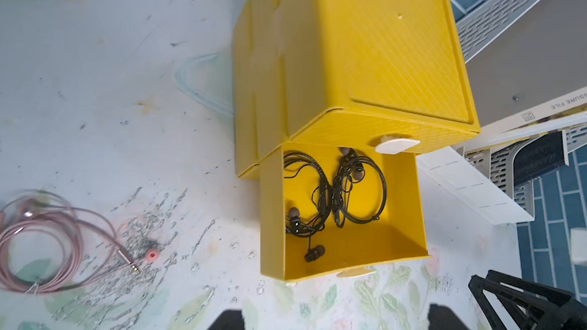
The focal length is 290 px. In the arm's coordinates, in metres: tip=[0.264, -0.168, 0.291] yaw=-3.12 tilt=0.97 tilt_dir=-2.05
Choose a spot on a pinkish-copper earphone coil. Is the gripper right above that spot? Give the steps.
Pinkish-copper earphone coil: pixel (34, 241)
Going straight down, the gripper lands at: (183, 274)
Error right in the picture ≈ -0.124 m
Error up in the picture ≈ 0.030 m
Picture right, in the arm's axes = (cos(yaw), sin(yaw)) = (cos(-3.12), sin(-3.12)) = (-1.000, -0.022)
Picture up, in the arm's axes = (-sin(yaw), cos(yaw)) = (0.022, -1.000)
Move = error right × picture right + error up × picture up = -0.124 × (-1.000, -0.022) + 0.030 × (0.022, -1.000) = (0.125, -0.027) m
New position = tip + move = (0.264, -0.168) + (0.125, -0.027) = (0.389, -0.195) m
Distance to move = √(0.125² + (-0.027)²) = 0.128 m
Lined up (within 0.02 m)? 0.128 ≥ 0.02, so no
